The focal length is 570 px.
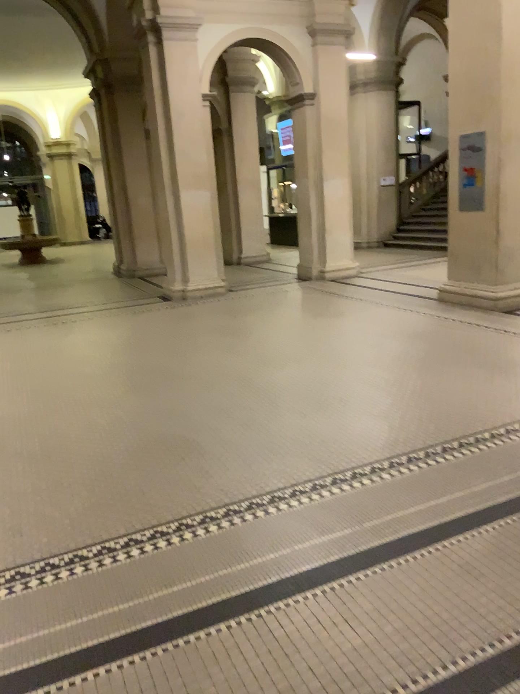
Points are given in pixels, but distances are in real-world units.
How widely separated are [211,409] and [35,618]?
7.30ft

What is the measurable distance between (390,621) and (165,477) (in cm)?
161

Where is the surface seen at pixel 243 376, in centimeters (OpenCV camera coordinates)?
(-13, 33, 499)

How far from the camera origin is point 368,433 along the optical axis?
369cm

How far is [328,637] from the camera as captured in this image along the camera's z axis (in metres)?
2.03

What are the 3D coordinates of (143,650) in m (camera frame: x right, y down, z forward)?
(-0.41, 1.10, 2.03)

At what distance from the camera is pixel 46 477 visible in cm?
342

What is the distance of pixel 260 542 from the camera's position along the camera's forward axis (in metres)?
2.61

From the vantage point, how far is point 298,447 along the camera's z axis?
3588 millimetres

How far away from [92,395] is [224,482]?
6.64ft

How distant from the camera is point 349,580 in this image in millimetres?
2316

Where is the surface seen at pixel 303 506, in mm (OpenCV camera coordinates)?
(224, 842, 2889)

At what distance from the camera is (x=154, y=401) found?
457 cm

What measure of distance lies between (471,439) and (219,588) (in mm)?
1901

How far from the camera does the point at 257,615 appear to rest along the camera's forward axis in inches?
85.0

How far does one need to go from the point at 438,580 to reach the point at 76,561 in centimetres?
156

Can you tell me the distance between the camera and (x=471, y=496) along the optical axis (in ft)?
9.37

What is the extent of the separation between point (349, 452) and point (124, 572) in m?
1.53
